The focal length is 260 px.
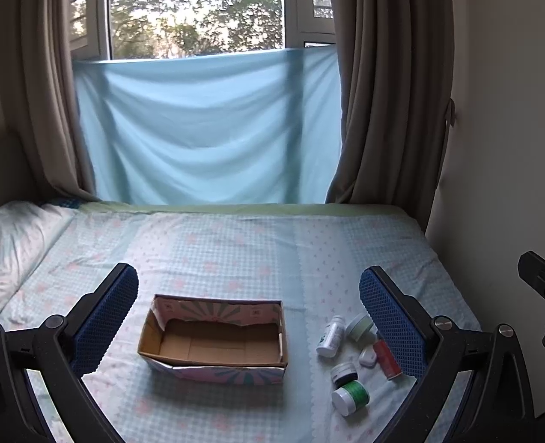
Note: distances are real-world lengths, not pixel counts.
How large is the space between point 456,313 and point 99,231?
131.0cm

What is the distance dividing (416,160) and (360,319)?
75.7 centimetres

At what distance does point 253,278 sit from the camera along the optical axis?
78.2cm

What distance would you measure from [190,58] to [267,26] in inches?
14.30

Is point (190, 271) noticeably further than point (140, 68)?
No

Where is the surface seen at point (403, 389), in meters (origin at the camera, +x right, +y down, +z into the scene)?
(0.314, 0.403, 0.472)

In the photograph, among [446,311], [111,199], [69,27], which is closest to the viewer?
[446,311]

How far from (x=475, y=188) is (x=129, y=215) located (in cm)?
138.5

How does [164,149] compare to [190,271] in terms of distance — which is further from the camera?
[164,149]

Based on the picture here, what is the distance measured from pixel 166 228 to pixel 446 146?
1.171 m

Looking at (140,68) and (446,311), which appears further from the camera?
(140,68)

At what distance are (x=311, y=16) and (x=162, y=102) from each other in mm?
759

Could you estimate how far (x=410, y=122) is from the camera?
903mm

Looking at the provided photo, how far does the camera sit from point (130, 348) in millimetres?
555

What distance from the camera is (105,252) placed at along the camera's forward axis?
0.830 meters

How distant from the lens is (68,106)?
85.6 cm

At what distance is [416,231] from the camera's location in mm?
949

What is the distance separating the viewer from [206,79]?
98.5 centimetres

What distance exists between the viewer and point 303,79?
99.8 centimetres

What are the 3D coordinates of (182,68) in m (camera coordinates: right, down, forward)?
(-0.381, -0.653, 0.948)

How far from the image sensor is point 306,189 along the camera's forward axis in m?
1.306

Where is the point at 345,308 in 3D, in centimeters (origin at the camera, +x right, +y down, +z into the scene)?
(20.6, 24.4, 69.2)

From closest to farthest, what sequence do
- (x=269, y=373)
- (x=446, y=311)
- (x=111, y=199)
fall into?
(x=269, y=373) < (x=446, y=311) < (x=111, y=199)
